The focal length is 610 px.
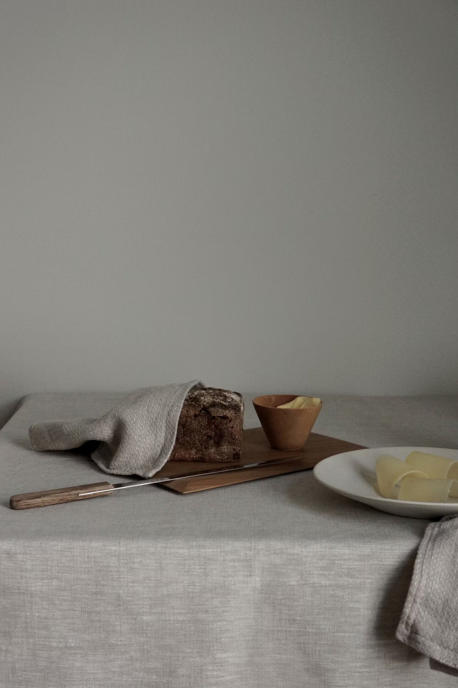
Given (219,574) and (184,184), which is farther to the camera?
(184,184)

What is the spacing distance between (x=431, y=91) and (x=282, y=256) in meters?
0.58

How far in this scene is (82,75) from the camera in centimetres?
157

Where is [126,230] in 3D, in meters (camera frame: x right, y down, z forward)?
(-0.27, -0.30, 1.61)

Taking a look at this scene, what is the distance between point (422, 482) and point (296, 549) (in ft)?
0.53

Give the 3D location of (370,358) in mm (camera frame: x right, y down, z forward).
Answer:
(388, 40, 1684)

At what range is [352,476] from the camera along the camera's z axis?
754mm

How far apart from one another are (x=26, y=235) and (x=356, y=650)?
132cm

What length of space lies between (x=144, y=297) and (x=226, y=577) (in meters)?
1.10

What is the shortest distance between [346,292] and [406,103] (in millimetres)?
519

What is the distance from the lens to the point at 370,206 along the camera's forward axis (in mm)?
1630

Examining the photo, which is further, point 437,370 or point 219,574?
point 437,370

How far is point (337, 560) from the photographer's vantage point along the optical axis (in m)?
0.61

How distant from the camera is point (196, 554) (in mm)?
614

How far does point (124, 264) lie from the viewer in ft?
5.31

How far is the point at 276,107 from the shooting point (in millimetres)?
1601

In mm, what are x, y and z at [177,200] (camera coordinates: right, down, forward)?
(-134, -375, 1605)

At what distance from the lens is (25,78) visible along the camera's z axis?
157 centimetres

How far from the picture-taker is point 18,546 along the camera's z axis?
0.62 meters

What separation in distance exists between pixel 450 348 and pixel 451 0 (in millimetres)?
913
